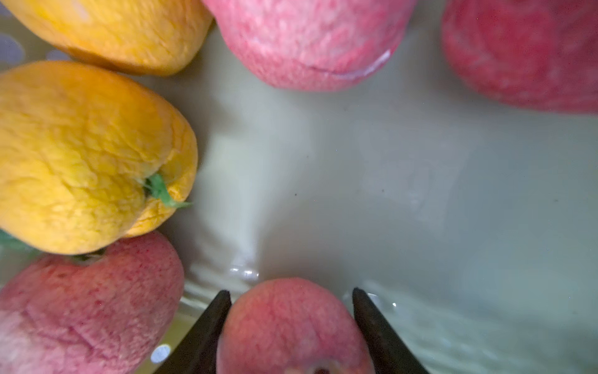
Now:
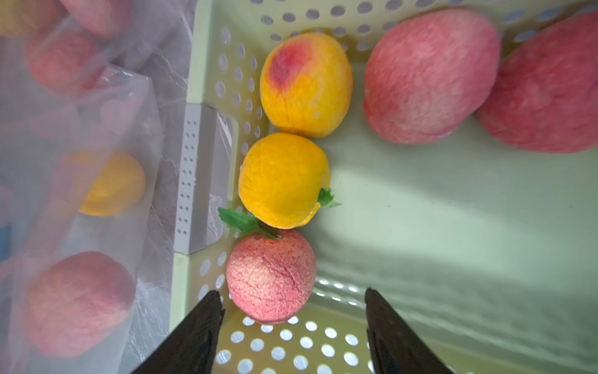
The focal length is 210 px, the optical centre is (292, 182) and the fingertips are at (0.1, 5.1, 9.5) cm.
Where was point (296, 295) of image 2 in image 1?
[102, 367]
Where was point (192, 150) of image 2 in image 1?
out of view
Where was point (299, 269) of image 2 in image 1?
[109, 322]
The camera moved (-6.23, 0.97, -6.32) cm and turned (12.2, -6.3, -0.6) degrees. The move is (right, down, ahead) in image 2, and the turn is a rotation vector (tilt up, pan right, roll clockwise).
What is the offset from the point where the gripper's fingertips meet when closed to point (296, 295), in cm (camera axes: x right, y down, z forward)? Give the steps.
Same point in image 1: (102, 367)
Lens distortion: small
With the camera's turn undone = (102, 367) rotated by (-12.2, 6.3, 0.6) degrees = (100, 437)
Shift in x = 100 - 296 = -196 px
Pixels from centre = 100 - 292 = -192 px
Depth = (focal length * move right - pixels from centre * move ahead) / shift = (210 * (-6.23) - (-192) * (-6.32)) / (-196) = (-1308.3 - 1213.44) / (-196) = -2521.74 / (-196) = 12.9 cm
Right of the camera ~ 0.2 cm
Down from the camera ~ 6.5 cm
Offset = (right, down, depth) - fingertips = (0.2, 6.5, 12.9) - (0.1, 5.1, 9.5) = (0.1, 1.4, 3.4) cm
Between the fingers? no
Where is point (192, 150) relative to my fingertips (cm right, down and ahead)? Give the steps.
Same point in image 1: out of view, so can't triangulate
Estimated depth ~ 11.7 cm
Right of the camera = (x - centre x) * depth / focal length = (192 - 292) * 11.7 / 210 = -5.6 cm
Down from the camera = (y - centre y) * depth / focal length = (150 - 182) * 11.7 / 210 = -1.8 cm
Offset = (right, down, depth) - fingertips = (-5.6, -1.8, 11.7) - (0.1, 5.1, 9.5) = (-5.7, -6.9, 2.2) cm
Between the fingers? no
